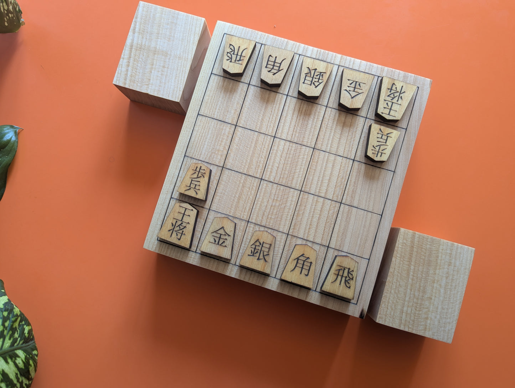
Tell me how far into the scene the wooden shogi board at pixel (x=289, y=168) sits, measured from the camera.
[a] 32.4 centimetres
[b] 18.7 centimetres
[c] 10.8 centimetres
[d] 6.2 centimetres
a
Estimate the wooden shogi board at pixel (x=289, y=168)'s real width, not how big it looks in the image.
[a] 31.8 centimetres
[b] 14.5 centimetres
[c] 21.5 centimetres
c
